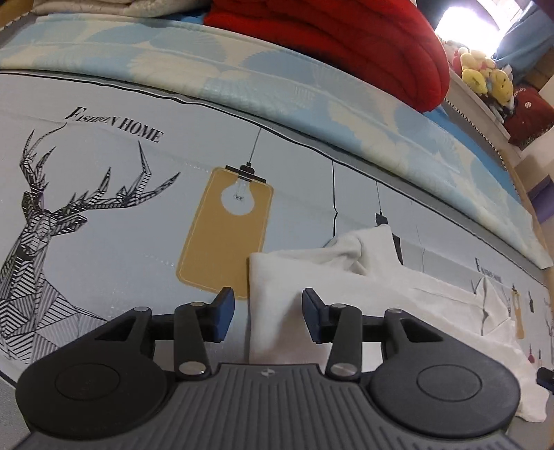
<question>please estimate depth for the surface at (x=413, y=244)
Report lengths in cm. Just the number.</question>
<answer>28.6</answer>
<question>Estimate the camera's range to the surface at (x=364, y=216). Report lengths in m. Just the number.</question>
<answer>0.275</answer>
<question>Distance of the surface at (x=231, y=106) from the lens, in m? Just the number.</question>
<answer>0.281</answer>
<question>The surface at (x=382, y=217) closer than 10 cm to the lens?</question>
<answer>No</answer>
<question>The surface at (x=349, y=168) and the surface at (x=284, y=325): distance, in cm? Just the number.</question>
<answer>22.0</answer>
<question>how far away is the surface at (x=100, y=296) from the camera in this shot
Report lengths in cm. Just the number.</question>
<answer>14.7</answer>
